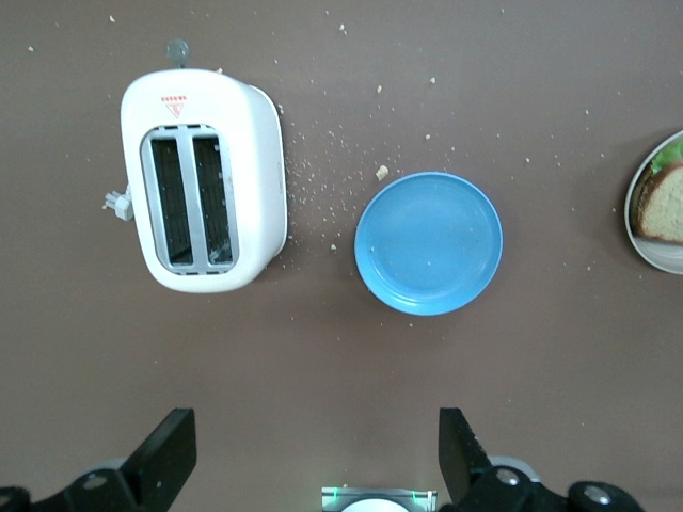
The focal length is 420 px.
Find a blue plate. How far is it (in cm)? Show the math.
Location: (430, 232)
Edge pixels: (376, 296), (480, 192)
Size in the image = sqrt((480 - 376)**2 + (296 - 192)**2) = 147 px
True size ~ 19.7 cm
Distance from the camera = focal length * true size / size in the image = 420 * 19.7 / 147 = 56.3 cm
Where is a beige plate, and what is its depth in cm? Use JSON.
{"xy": [665, 256], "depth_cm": 56.2}
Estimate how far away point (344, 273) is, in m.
0.596
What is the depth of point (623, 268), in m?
0.583
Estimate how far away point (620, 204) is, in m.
0.559
